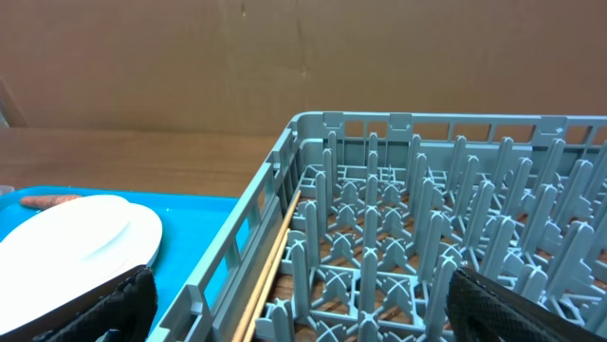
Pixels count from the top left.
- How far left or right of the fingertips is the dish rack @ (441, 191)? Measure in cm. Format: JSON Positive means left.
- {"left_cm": -19.3}
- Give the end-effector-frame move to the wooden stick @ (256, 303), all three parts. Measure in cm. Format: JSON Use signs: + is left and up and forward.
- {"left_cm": 3.9, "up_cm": -14.2, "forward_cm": 11.9}
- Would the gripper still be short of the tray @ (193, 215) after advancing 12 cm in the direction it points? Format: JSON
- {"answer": true}
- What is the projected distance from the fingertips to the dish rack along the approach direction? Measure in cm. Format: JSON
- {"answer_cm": 30.4}
